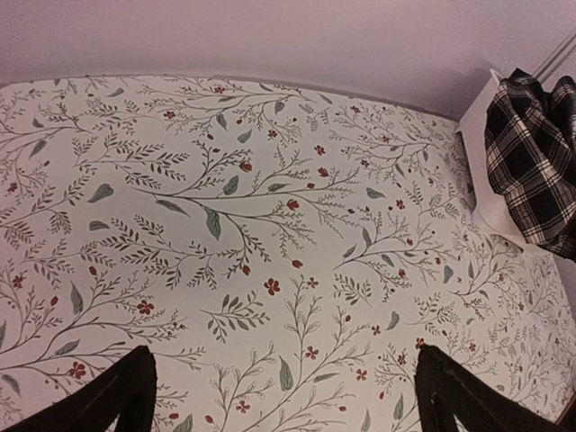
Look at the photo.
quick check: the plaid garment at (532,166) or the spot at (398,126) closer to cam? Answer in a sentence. In the depth comparison of the plaid garment at (532,166) and the spot at (398,126), the closer one is the plaid garment at (532,166).
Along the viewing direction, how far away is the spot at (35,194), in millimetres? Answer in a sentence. The range from the camera to the spot at (35,194) is 261 mm.
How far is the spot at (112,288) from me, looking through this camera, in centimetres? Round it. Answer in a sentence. From where the picture was taken, the spot at (112,288) is about 25 cm away.
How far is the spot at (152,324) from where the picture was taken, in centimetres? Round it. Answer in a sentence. The camera sees the spot at (152,324) at a depth of 25 cm.
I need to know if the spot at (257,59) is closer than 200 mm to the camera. No
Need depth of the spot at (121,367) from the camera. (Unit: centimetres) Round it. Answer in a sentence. The spot at (121,367) has a depth from the camera of 7 cm.
